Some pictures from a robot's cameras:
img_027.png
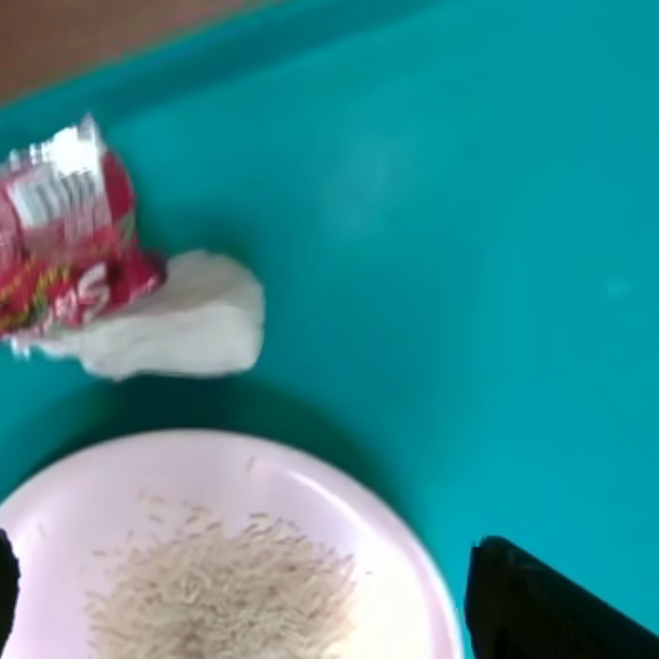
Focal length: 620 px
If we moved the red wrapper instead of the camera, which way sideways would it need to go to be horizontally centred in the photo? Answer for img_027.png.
Right.
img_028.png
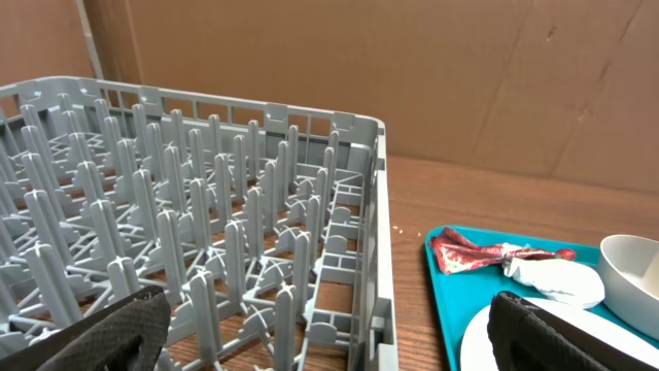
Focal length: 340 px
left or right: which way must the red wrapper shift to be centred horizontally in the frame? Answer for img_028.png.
Left.
